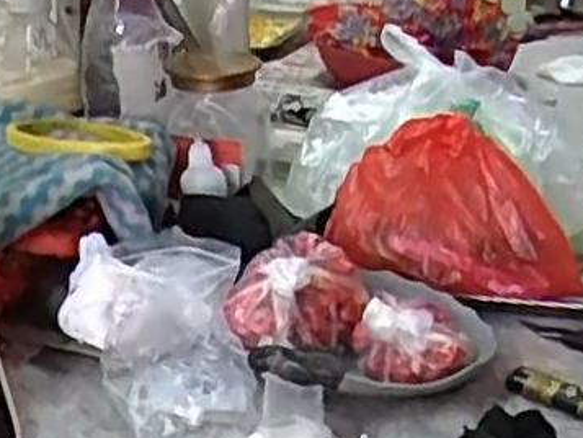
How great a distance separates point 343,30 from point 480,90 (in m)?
0.432

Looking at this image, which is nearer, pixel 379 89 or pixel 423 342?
pixel 423 342

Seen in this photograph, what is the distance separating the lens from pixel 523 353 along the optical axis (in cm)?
62.0

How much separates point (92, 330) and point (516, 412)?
0.240m

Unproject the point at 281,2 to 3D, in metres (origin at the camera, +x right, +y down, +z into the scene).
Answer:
(-0.017, -0.377, 1.786)

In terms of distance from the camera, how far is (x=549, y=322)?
64.3 cm

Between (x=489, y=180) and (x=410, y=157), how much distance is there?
0.052 m

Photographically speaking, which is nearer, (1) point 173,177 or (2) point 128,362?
(2) point 128,362

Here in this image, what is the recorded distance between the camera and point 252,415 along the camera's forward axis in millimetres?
555

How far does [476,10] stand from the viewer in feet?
3.730

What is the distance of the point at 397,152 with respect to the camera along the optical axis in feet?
2.022

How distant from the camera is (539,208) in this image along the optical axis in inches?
25.39

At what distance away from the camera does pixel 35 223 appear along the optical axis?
0.601 meters

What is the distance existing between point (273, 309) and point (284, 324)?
1.1 cm

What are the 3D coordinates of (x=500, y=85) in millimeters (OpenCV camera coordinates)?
(157, -100, 767)

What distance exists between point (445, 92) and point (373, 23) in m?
0.391

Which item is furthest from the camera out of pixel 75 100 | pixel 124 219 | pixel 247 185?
pixel 75 100

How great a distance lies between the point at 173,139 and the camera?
749 millimetres

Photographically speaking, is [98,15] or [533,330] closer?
[533,330]

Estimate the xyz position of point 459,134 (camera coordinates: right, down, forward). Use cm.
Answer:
(10.4, -5.2, 63.2)

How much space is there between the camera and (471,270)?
63.9cm

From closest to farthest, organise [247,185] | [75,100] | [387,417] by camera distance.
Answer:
1. [387,417]
2. [247,185]
3. [75,100]

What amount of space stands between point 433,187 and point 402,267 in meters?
0.054
